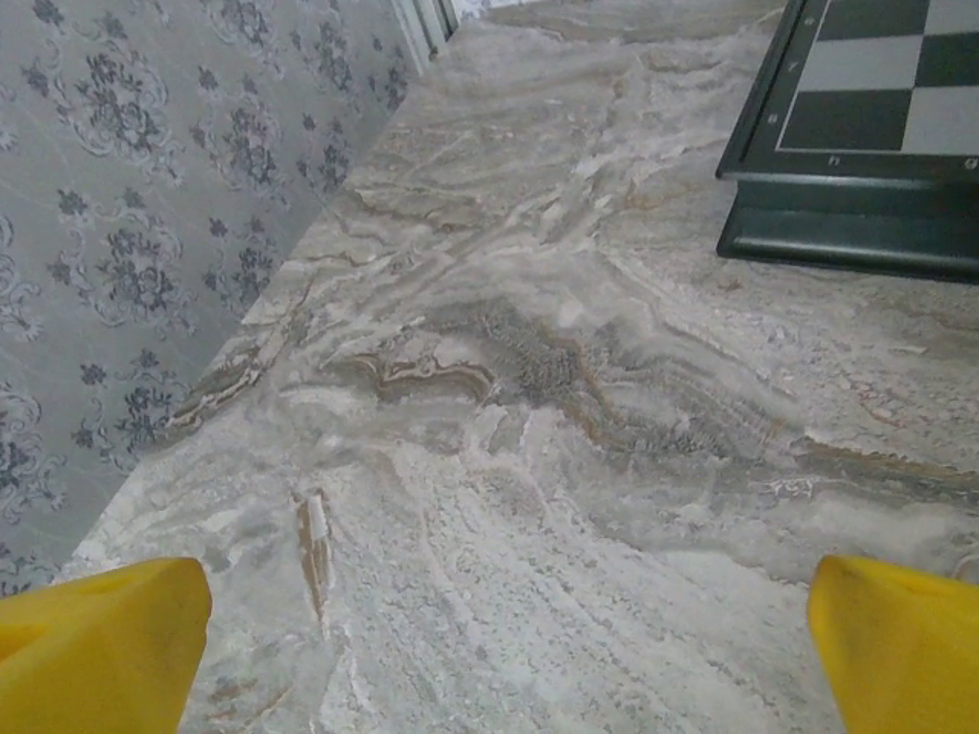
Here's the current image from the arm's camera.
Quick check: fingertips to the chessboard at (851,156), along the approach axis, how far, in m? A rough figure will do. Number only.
0.16
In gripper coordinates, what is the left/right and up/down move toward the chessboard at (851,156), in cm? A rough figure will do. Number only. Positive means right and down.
12, -5
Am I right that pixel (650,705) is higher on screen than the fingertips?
no
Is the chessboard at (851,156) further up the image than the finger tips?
yes
